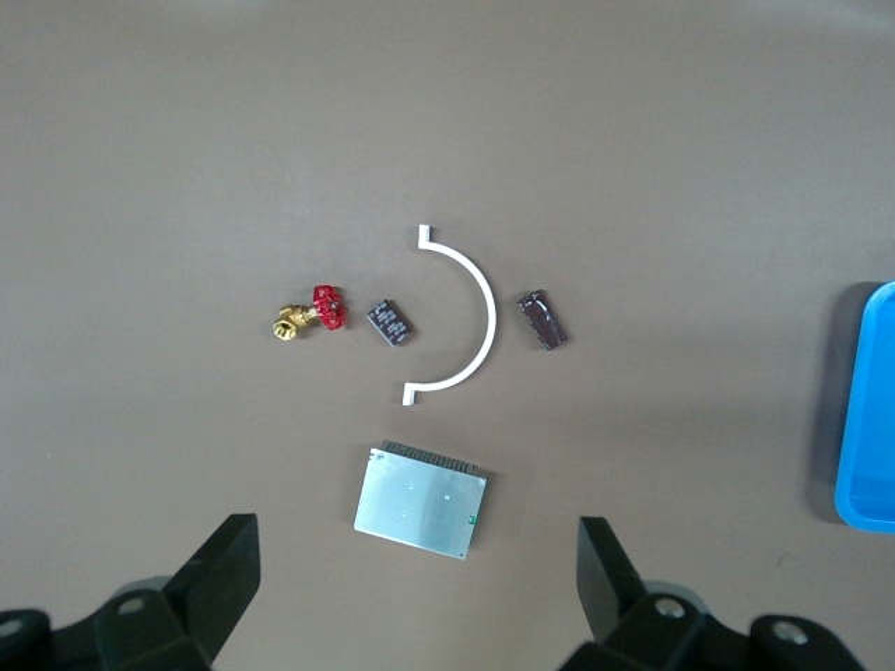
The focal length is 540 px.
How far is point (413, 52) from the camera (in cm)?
57.7
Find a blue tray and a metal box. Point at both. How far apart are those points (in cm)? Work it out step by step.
Blue tray: pixel (864, 482), depth ≈ 58.6 cm
Metal box: pixel (421, 496), depth ≈ 59.4 cm
Difference across the image ≈ 48.4 cm
Depth difference = 59.4 - 58.6 = 0.8 cm
Distance = √(difference across the image² + depth difference²) = √(48.4² + 0.8²) = 48.4 cm
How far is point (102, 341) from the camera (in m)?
0.65
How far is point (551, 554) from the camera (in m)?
0.63
